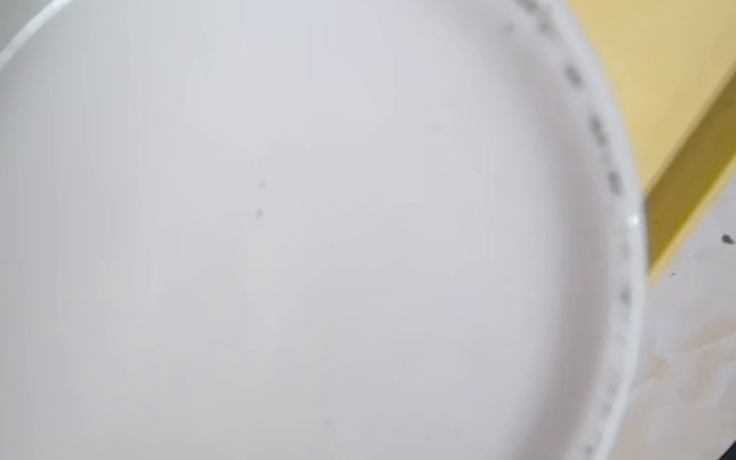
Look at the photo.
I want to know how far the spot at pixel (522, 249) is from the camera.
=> 6.6 centimeters
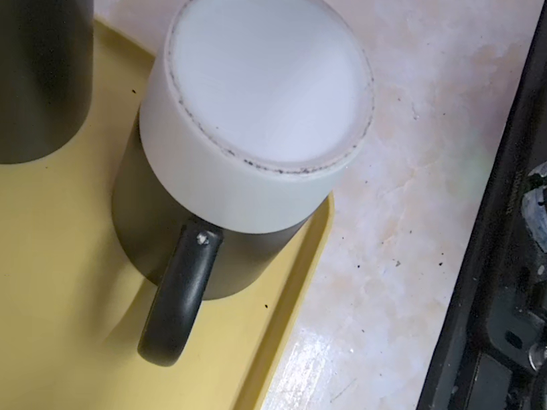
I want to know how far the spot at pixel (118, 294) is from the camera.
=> 19.5 centimeters
